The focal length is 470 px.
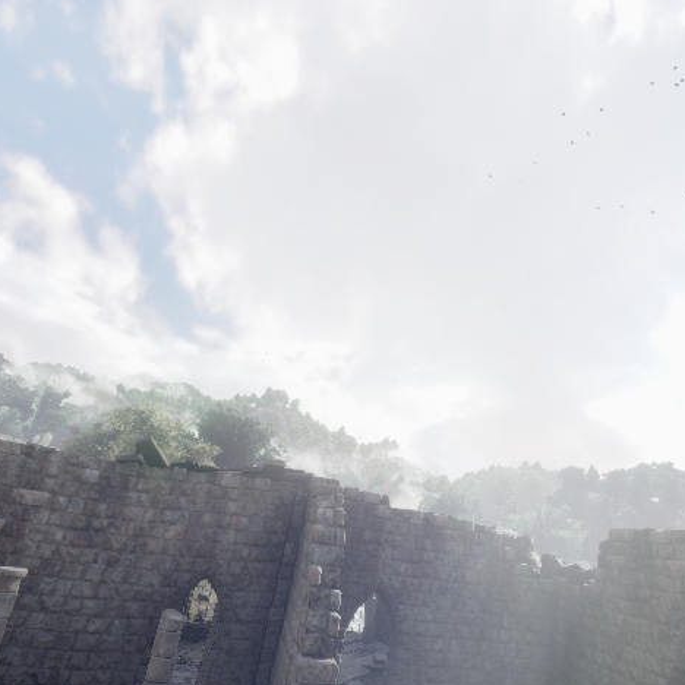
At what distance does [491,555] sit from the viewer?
15388mm

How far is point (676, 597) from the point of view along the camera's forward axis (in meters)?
11.0

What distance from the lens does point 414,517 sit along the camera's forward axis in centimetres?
1529

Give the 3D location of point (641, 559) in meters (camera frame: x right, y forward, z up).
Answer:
(8.74, 12.33, -6.43)

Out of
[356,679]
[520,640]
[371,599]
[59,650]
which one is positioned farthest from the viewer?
[371,599]

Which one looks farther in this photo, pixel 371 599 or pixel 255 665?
pixel 371 599

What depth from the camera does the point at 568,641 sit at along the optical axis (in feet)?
46.9

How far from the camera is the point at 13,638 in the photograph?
1236 cm

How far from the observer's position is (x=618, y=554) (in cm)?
1324

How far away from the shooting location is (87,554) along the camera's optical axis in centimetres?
1337

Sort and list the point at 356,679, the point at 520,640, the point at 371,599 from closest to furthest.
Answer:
the point at 520,640
the point at 356,679
the point at 371,599

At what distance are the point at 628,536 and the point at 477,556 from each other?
191 inches

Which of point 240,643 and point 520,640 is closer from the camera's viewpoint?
point 240,643

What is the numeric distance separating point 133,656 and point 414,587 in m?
8.19

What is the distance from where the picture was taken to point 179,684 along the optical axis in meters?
16.1

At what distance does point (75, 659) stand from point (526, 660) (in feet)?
44.0

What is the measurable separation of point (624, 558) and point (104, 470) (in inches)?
620

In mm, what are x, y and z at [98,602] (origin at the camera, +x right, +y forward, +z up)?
(-6542, 12988, -7213)

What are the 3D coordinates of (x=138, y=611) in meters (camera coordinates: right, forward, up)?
(-5.56, 13.06, -7.57)

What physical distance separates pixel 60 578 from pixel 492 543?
13.1 metres

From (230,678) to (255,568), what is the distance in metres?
2.86

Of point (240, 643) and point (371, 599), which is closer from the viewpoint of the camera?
point (240, 643)

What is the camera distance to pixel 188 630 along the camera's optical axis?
2101 centimetres
